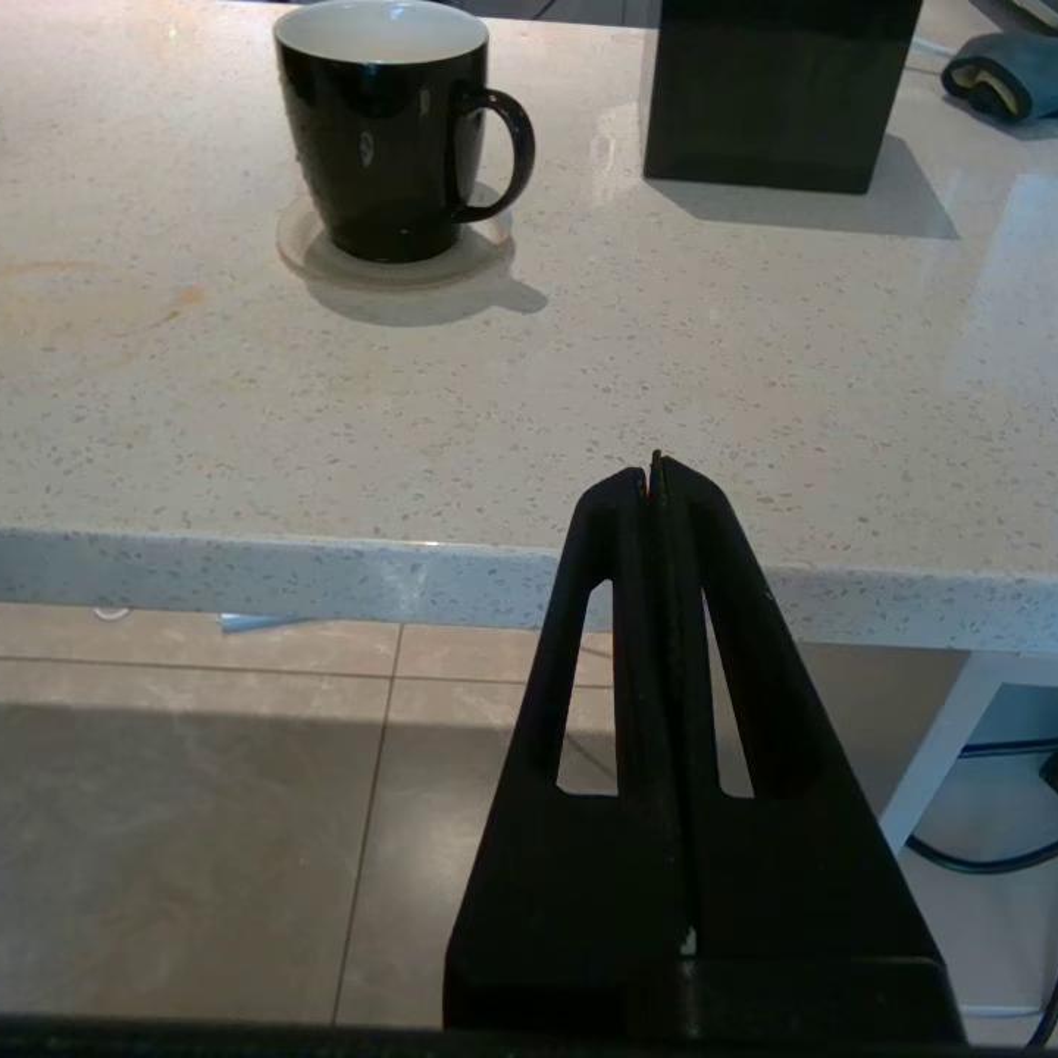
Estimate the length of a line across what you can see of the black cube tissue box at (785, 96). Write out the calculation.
Real size ≈ 12.5 cm
Edges: (644, 96), (894, 96)
Size in pixels = 894 - 644 = 250 px
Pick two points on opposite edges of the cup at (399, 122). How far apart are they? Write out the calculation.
Real size ≈ 8.7 cm
Edges: (298, 151), (503, 94)
Size in pixels = sqrt((503 - 298)^2 + (151 - 94)^2) = 213 px
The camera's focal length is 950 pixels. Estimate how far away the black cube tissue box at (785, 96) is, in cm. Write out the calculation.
Distance from the camera = focal length * real size / size in pixels = 950 * 12.5 / 250 = 47.5 cm
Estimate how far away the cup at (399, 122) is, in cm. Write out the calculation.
Distance from the camera = focal length * real size / size in pixels = 950 * 8.7 / 213 = 38.8 cm
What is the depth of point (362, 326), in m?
0.369
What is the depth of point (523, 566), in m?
0.286
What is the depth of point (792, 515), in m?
0.306
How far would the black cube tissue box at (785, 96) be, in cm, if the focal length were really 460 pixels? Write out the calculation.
Distance from the camera = focal length * real size / size in pixels = 460 * 12.5 / 250 = 23.0 cm
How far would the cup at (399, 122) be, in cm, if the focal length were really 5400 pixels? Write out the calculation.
Distance from the camera = focal length * real size / size in pixels = 5400 * 8.7 / 213 = 220.6 cm
